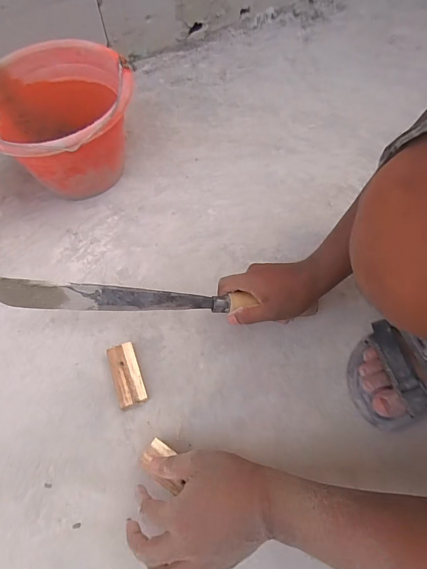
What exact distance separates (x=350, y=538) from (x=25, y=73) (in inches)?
29.37

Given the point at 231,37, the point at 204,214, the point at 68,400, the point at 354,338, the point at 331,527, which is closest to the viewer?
the point at 331,527

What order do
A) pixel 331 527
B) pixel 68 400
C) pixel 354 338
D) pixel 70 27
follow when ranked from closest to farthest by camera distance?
pixel 331 527, pixel 68 400, pixel 354 338, pixel 70 27

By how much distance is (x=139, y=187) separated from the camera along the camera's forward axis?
0.628 m

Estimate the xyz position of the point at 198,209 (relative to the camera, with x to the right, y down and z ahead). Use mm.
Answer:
(-28, -129, 604)

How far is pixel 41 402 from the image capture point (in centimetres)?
44.2

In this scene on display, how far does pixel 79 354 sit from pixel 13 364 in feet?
0.305

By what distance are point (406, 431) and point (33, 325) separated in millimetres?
517

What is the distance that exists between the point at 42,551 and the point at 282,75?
3.001ft

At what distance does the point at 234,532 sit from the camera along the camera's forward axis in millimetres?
283

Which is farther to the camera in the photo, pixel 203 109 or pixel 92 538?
pixel 203 109

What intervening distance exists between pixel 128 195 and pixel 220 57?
43.0cm

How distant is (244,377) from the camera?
1.539ft

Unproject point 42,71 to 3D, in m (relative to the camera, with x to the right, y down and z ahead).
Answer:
(-0.295, -0.364, 0.580)

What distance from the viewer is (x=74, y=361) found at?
471mm

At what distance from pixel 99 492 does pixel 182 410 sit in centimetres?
13.6

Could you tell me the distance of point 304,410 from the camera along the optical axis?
44.5cm

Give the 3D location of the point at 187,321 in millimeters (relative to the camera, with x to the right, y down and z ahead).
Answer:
(-40, 55, 502)

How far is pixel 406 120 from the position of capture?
2.226 ft

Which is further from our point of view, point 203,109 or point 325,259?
point 203,109

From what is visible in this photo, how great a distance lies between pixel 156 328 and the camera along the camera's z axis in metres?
0.499

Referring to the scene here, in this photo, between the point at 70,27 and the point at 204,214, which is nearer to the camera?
the point at 204,214

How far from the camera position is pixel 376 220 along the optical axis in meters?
0.180
